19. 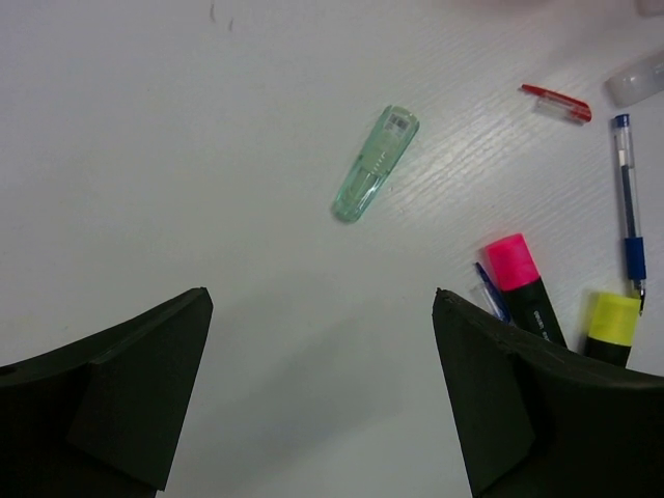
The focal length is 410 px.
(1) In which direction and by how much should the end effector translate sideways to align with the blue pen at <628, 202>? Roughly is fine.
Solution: 0.21 m to the right.
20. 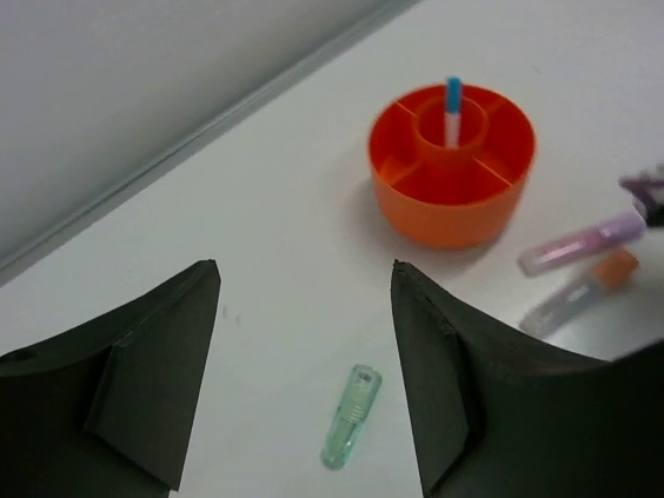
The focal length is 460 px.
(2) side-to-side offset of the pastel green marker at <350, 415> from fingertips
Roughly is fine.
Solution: 0.03 m to the right.
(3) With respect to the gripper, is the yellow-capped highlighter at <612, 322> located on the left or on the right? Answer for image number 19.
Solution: Right.
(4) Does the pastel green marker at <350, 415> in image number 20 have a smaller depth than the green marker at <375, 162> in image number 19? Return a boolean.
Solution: False
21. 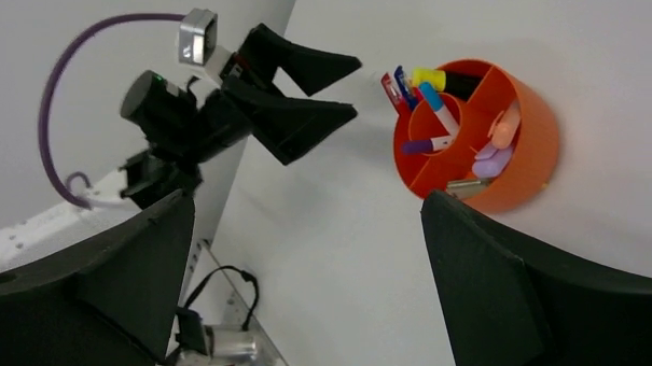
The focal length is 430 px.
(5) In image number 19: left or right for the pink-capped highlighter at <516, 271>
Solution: Right.
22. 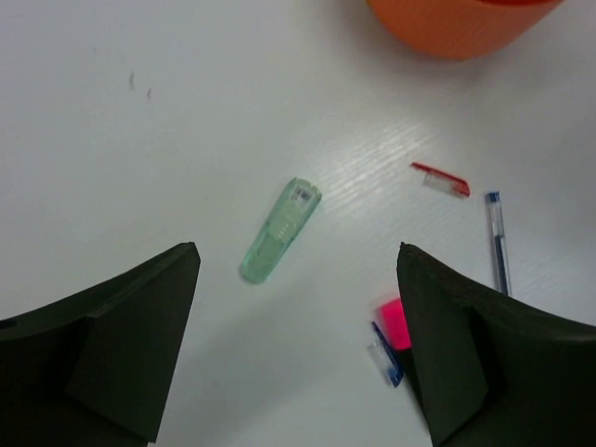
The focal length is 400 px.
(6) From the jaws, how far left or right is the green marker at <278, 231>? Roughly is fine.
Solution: 0.02 m to the left.
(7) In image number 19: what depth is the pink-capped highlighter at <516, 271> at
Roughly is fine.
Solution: ~0.27 m.
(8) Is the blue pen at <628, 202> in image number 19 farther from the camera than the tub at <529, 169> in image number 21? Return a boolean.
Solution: False
